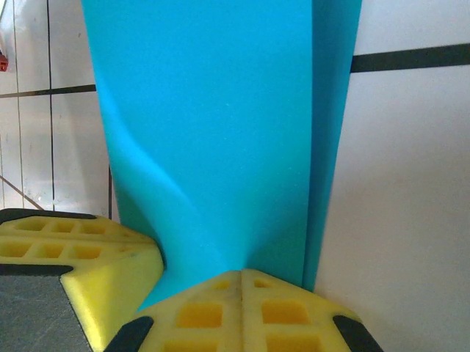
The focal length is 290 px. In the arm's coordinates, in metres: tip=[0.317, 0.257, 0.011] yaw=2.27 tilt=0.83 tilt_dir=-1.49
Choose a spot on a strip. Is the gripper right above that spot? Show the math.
Strip: pixel (451, 55)
Where the gripper would land: (248, 282)
Error right in the image ≈ 0.055 m
Error up in the image ≈ 0.057 m
Image right, in the arm's axes = (cos(yaw), sin(yaw)) = (cos(2.27), sin(2.27)) = (-0.644, 0.765)
Image up, in the arm's axes = (-sin(yaw), cos(yaw)) = (-0.765, -0.644)
Move = error right * image right + error up * image up = 0.055 * (-0.644, 0.765) + 0.057 * (-0.765, -0.644) = (-0.079, 0.005) m
New position = tip + move = (0.317, 0.257) + (-0.079, 0.005) = (0.238, 0.262) m
Distance to move = sqrt((-0.079)^2 + 0.005^2) = 0.079 m
Lined up (within 0.02 m)? 0.079 >= 0.02, so no
